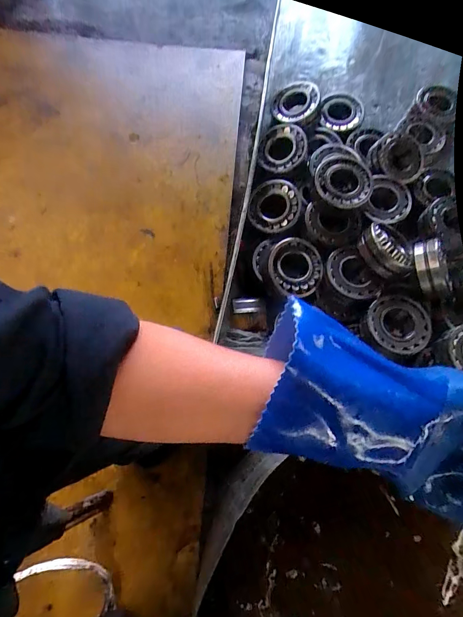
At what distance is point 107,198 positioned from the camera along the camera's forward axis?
1018 mm

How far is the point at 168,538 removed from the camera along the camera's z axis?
2.235ft

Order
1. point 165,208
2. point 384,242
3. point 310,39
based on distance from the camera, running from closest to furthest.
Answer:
point 384,242, point 165,208, point 310,39

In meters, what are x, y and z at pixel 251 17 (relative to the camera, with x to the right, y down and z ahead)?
(0.074, -1.057, 1.207)

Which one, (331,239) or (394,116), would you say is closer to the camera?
(331,239)

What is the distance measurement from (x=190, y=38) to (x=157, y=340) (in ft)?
3.825

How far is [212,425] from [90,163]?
0.946 m

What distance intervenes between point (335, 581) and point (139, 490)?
1.495 ft

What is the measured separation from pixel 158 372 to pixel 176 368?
14 millimetres

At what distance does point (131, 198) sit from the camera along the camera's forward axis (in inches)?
39.01

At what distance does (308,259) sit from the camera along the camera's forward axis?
0.644 metres

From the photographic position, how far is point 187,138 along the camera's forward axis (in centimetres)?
92.0

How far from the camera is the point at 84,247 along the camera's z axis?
0.856 meters

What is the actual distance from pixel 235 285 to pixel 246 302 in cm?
4.4

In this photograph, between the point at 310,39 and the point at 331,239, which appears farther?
the point at 310,39

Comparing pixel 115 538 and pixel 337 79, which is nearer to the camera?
pixel 115 538

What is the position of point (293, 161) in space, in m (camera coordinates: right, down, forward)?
(0.136, -0.322, 0.726)

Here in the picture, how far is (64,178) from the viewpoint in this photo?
1047mm

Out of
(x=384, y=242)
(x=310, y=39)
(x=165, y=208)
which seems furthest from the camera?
(x=310, y=39)

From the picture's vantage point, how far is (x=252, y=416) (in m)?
0.230

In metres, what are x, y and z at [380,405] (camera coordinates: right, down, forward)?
(0.098, 0.064, 0.218)

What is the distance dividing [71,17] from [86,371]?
151.5cm

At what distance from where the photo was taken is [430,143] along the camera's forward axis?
768mm
